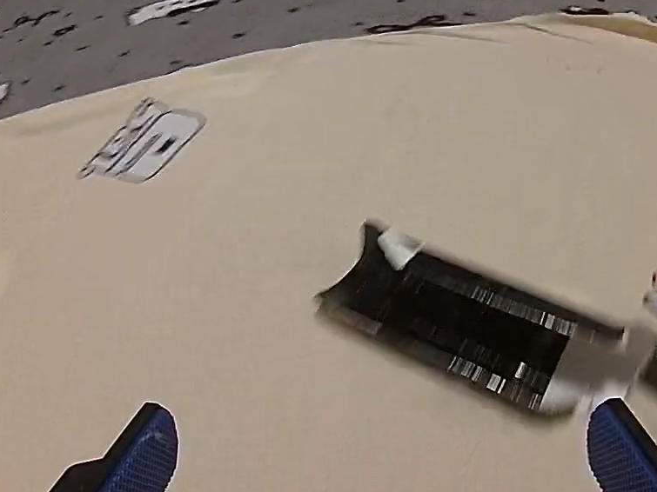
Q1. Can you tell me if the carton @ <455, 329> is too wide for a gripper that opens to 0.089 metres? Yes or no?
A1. no

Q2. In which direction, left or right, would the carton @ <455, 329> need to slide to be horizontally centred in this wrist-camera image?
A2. left

